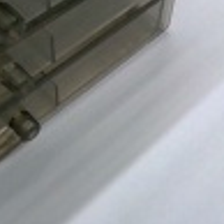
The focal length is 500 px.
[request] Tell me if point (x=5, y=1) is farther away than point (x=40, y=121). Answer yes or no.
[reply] No.
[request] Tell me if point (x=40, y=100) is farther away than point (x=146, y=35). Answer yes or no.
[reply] No.
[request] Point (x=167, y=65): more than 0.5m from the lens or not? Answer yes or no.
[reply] No.
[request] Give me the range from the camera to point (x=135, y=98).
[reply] Approximately 0.264m.
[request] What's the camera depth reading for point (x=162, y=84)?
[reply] Approximately 0.270m.
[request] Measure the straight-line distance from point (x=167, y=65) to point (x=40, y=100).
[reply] Approximately 0.079m.
